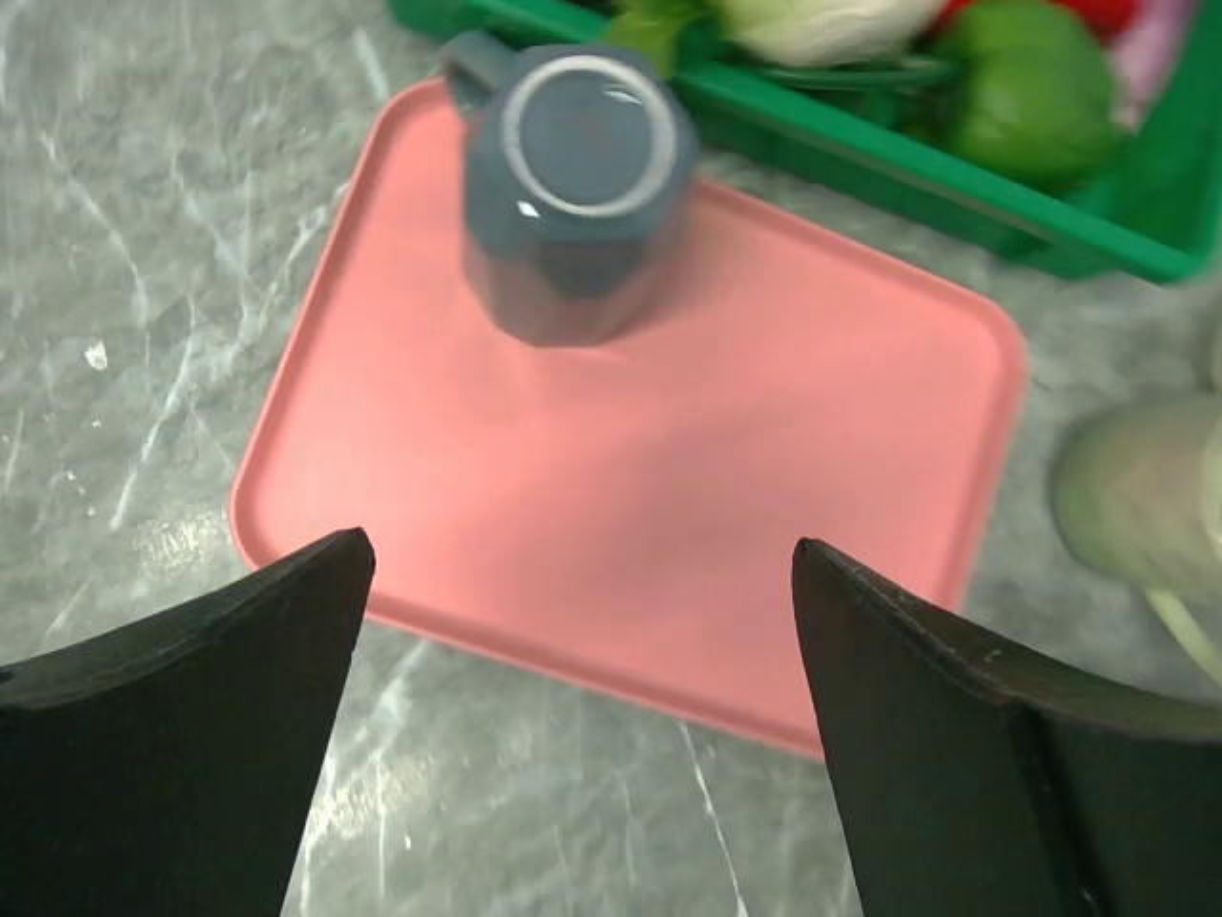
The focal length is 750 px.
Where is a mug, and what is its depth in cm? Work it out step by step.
Pixel: (579, 144)
Opposite edges: (462, 195), (694, 170)
Span in the image = sqrt((694 - 462)^2 + (195 - 170)^2) = 233 px
True span: about 6.9 cm
Depth = focal length * true span / span in the image = 750 * 6.9 / 233 = 22.2 cm
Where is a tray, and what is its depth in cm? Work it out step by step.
Pixel: (583, 516)
Opposite edges: (301, 312), (972, 557)
Span in the image = sqrt((972 - 301)^2 + (557 - 312)^2) = 714 px
True span: about 30.8 cm
Depth = focal length * true span / span in the image = 750 * 30.8 / 714 = 32.4 cm
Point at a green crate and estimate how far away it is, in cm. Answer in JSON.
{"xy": [1135, 239], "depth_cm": 29.7}
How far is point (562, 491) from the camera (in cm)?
31.9
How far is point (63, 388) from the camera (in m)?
0.292
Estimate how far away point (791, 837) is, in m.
0.332
